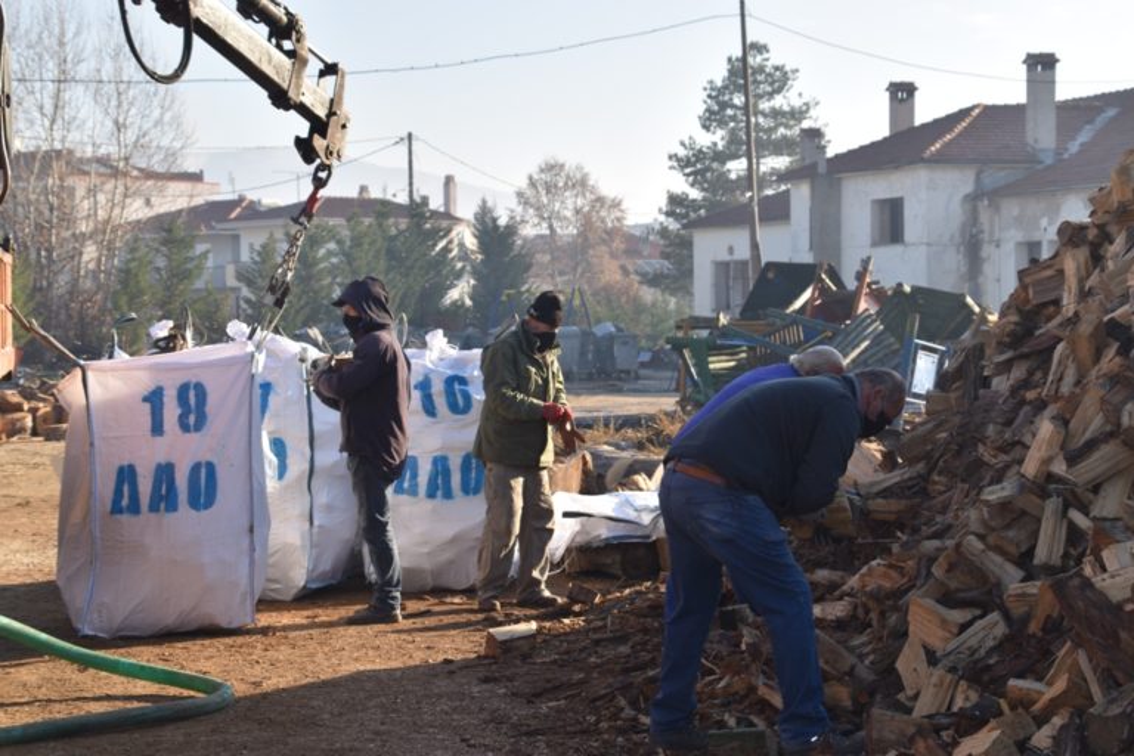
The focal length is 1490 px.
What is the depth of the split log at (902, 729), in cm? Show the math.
Edge pixels: (864, 731), (932, 731)
True span ≈ 24.6 cm
Span in pixels = 932 − 864 = 68 px
Depth = focal length × true span / span in pixels = 1490 × 24.6 / 68 = 539.0 cm
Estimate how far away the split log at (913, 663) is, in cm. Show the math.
Edge pixels: (906, 638), (920, 691)
True span ≈ 21.6 cm
Span in pixels = √((920 − 906)² + (691 − 638)²) = 55 px
Depth = focal length × true span / span in pixels = 1490 × 21.6 / 55 = 585.2 cm
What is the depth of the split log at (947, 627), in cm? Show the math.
Edge pixels: (910, 599), (979, 615)
True span ≈ 28.3 cm
Span in pixels = √((979 − 910)² + (615 − 599)²) = 71 px
Depth = focal length × true span / span in pixels = 1490 × 28.3 / 71 = 593.9 cm
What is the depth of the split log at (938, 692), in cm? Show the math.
Edge pixels: (939, 667), (919, 717)
True span ≈ 19.9 cm
Span in pixels = √((939 − 919)² + (717 − 667)²) = 54 px
Depth = focal length × true span / span in pixels = 1490 × 19.9 / 54 = 549.1 cm
